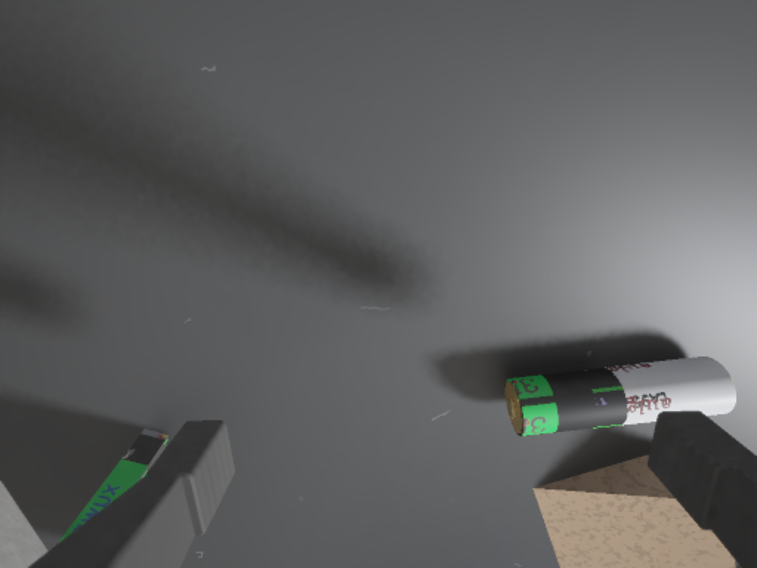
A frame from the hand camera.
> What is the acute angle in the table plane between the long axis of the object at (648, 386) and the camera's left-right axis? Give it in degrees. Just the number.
7
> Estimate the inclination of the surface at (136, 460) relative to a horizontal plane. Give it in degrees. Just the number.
90
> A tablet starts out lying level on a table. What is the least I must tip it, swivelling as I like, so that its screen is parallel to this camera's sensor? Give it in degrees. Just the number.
22
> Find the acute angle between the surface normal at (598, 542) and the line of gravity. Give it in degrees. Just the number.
23
